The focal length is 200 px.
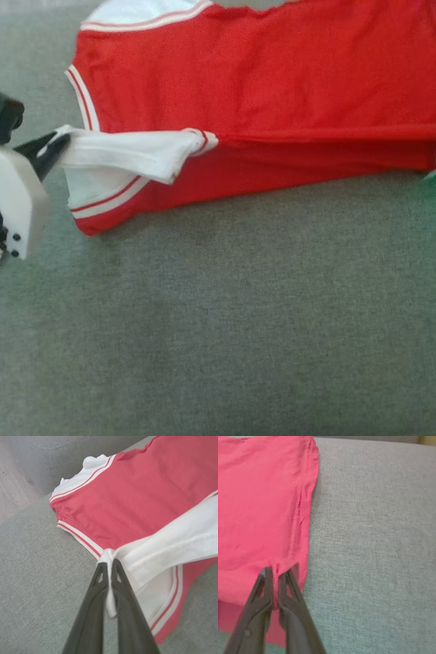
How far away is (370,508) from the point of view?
21.6 centimetres

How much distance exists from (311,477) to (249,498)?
69 millimetres

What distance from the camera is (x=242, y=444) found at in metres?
0.237

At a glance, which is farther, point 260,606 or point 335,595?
point 335,595

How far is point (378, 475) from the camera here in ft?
0.803

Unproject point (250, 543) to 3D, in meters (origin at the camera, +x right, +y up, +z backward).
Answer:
(-0.066, 0.002, -0.166)

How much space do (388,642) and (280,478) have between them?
7.07 inches

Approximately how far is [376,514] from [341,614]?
10.5 centimetres

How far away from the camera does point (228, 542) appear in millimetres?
163

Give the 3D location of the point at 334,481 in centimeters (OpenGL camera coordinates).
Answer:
(0.7, 6.8, -22.9)

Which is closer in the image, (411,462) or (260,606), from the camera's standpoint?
(260,606)

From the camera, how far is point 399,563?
7.49 inches

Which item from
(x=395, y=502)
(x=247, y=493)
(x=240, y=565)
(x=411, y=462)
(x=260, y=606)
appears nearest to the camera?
(x=260, y=606)

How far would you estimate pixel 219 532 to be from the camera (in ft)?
0.543

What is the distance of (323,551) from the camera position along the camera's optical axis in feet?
0.595

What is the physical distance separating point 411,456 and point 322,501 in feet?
0.458

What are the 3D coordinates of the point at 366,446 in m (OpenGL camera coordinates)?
(0.048, 0.126, -0.284)

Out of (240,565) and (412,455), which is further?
(412,455)

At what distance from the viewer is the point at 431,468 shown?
270mm

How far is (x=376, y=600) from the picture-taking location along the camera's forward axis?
170 mm

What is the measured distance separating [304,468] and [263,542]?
10.4 cm

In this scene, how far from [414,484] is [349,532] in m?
0.102

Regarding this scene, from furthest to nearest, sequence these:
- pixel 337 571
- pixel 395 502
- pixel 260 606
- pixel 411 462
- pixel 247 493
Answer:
pixel 411 462
pixel 395 502
pixel 247 493
pixel 337 571
pixel 260 606
